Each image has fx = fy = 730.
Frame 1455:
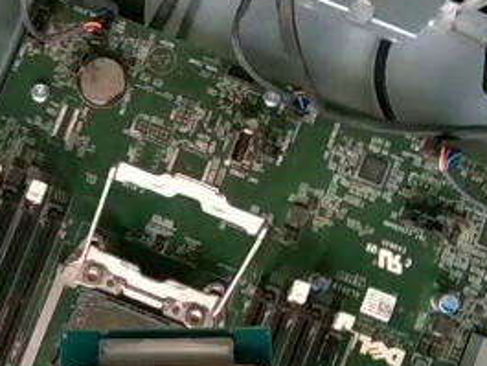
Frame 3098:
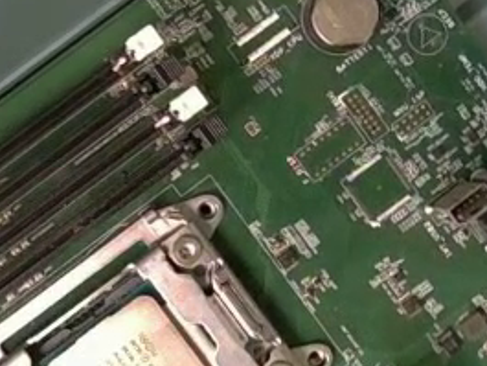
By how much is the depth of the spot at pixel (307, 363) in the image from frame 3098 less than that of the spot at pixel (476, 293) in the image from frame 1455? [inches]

4.2 inches

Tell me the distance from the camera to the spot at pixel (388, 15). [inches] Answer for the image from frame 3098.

8.9 inches

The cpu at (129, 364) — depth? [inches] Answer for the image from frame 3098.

8.2 inches

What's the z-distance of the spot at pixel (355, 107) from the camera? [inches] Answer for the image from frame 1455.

13.2 inches

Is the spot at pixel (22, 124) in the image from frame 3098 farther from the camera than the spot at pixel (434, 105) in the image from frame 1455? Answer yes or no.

no

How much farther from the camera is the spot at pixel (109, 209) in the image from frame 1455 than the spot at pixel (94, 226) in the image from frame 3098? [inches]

3.9 inches

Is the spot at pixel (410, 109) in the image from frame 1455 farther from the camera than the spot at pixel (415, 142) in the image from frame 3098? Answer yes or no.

yes

